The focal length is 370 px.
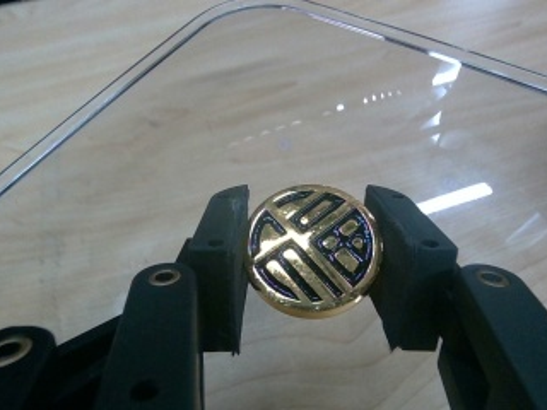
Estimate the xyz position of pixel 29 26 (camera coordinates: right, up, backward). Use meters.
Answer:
(-0.204, 0.150, -0.307)

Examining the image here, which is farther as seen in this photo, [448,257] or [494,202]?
[494,202]

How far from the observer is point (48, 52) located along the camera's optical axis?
28.4cm

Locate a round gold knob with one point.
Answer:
(313, 251)

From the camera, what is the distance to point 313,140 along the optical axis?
214 mm

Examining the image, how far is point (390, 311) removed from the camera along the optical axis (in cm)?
8.4

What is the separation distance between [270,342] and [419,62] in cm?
20.7

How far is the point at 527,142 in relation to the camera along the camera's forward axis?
0.20 m

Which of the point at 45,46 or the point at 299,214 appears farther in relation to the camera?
the point at 45,46

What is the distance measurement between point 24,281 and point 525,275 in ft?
0.75

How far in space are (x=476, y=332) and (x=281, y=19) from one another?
0.927ft

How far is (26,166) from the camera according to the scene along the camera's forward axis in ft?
0.71

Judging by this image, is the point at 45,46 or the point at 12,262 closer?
the point at 12,262

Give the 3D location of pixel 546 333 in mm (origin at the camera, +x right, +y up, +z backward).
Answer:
(42, -20, -57)

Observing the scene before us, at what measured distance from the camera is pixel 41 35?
0.30 meters

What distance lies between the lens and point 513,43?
25.6cm

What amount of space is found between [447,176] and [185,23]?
231 millimetres

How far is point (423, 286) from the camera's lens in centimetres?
7.6
